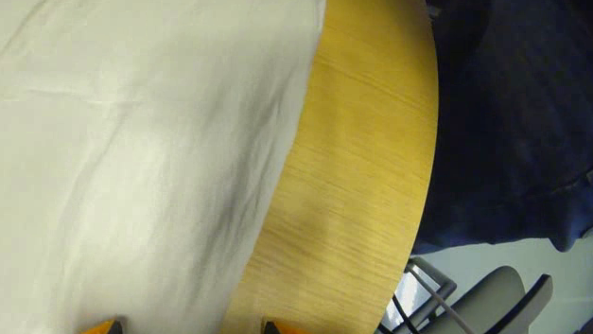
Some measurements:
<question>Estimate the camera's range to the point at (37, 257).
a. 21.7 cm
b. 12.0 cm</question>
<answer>b</answer>
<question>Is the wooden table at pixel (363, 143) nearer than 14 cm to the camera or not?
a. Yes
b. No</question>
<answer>b</answer>
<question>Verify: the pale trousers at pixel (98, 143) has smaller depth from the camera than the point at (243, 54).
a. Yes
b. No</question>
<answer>a</answer>
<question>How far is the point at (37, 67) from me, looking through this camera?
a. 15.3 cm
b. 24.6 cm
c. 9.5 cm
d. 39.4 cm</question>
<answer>a</answer>
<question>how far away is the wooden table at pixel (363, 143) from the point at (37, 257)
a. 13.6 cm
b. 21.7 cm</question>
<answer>b</answer>
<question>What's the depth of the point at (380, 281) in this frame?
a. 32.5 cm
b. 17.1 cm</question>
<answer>b</answer>
